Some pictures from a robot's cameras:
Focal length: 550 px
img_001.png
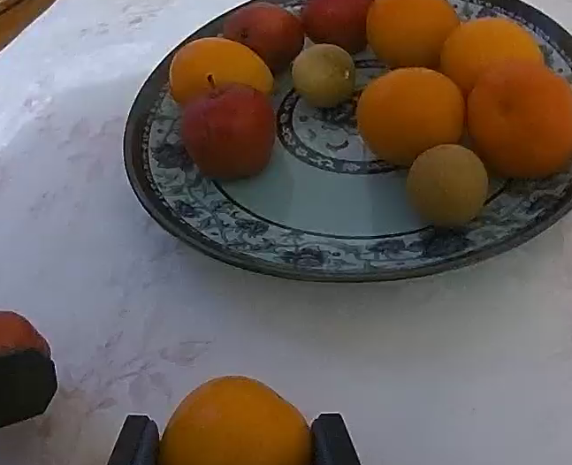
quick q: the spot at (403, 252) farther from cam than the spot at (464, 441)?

Yes

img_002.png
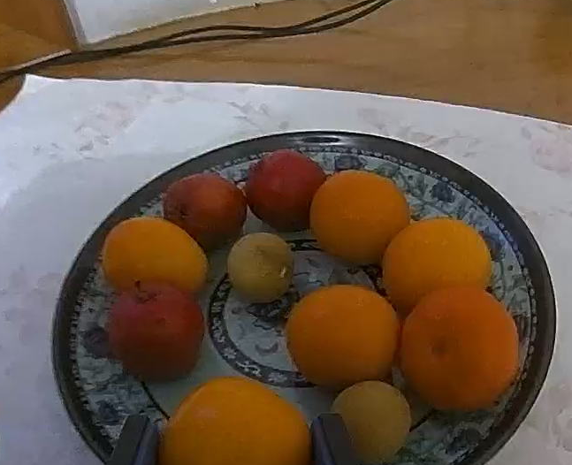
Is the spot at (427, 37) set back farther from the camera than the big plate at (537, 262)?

Yes

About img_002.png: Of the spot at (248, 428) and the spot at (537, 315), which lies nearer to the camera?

The spot at (248, 428)

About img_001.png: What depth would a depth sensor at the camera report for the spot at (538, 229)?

Approx. 13 cm

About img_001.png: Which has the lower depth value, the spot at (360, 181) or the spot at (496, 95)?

The spot at (496, 95)

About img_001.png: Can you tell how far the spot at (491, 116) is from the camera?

Approx. 15 cm

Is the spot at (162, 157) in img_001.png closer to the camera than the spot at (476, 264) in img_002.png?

No

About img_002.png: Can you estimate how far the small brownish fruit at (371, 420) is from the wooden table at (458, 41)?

Approx. 32 cm

